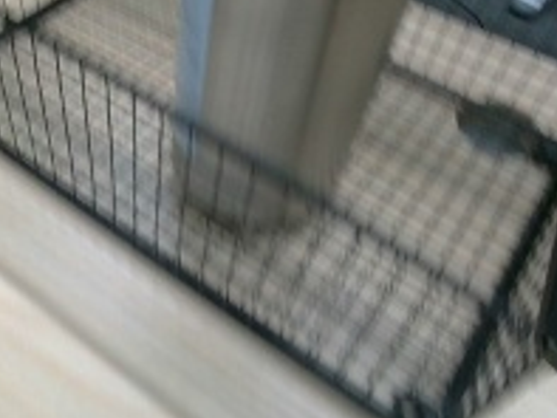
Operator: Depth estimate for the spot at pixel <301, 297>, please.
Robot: I'd say 11.2 in.
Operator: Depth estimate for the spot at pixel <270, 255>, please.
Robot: I'd say 11.7 in.
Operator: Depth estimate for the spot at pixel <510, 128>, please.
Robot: I'd say 14.8 in.
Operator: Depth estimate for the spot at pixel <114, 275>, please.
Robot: I'd say 10.9 in.
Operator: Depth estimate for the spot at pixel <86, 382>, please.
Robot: I'd say 9.6 in.
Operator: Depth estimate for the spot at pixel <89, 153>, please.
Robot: I'd say 12.4 in.
